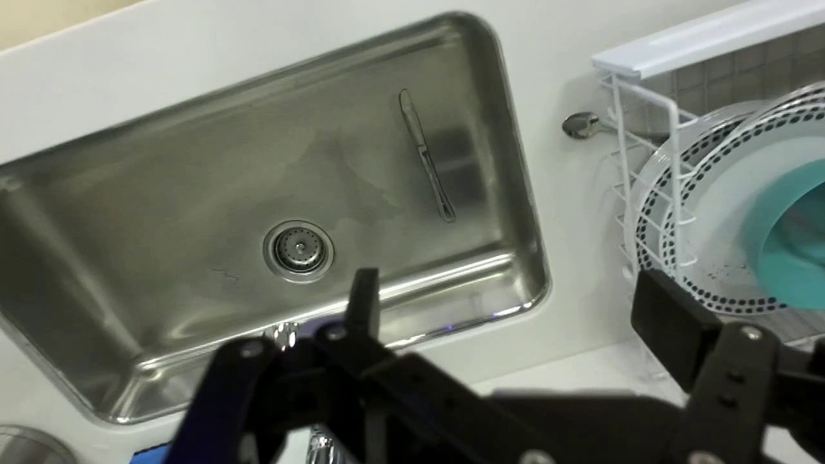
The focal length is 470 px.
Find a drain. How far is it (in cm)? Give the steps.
Location: (296, 242)
Endpoints: (263, 251), (332, 251)
Apparent size = 332 - 263 = 69 px
True size ~ 11.3 cm
Depth = focal length * true size / apparent size = 470 * 11.3 / 69 = 77.0 cm
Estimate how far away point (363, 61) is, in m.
0.639
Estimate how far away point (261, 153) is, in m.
0.701
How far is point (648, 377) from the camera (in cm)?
69.3
